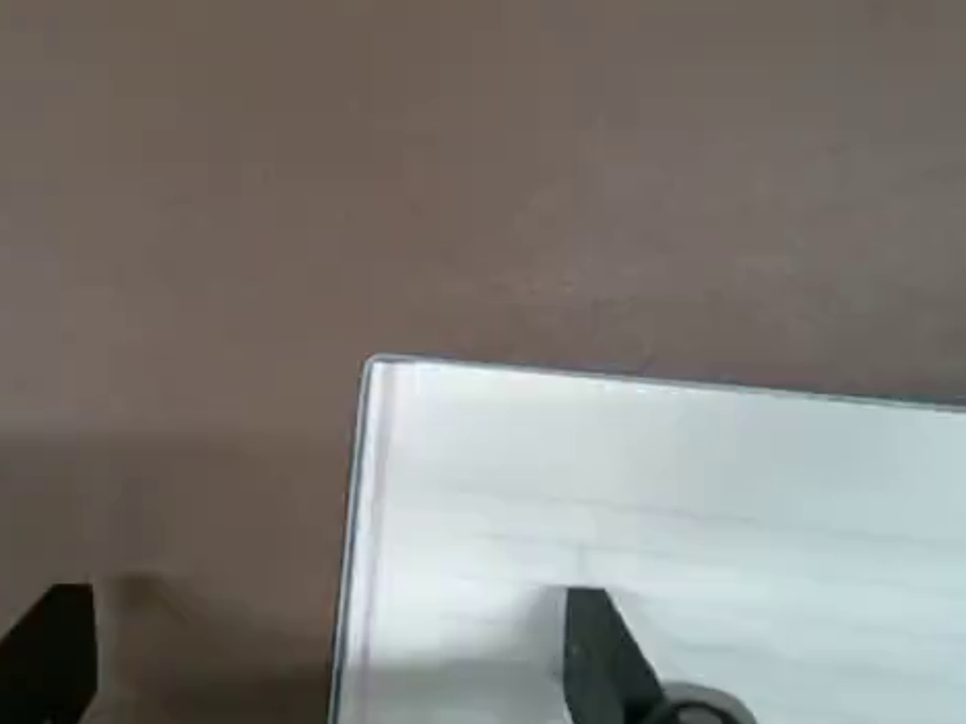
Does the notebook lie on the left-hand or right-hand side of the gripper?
Right
